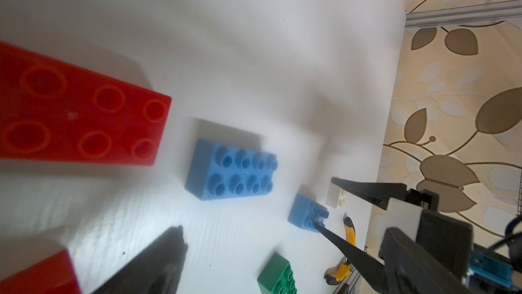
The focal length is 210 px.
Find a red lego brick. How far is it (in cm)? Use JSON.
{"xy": [67, 113], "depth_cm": 6.9}
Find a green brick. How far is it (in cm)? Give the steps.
Pixel: (276, 281)
Endpoints: (259, 285), (292, 277)
Size in pixels = √((292 − 259)² + (285 − 277)²) = 34 px
Physical size ≈ 3.5 cm
Depth = focal length × physical size / size in pixels = 210 × 3.5 / 34 = 21.6 cm
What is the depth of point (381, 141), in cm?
58.9
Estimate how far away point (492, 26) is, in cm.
57.6
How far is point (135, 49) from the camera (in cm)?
9.9
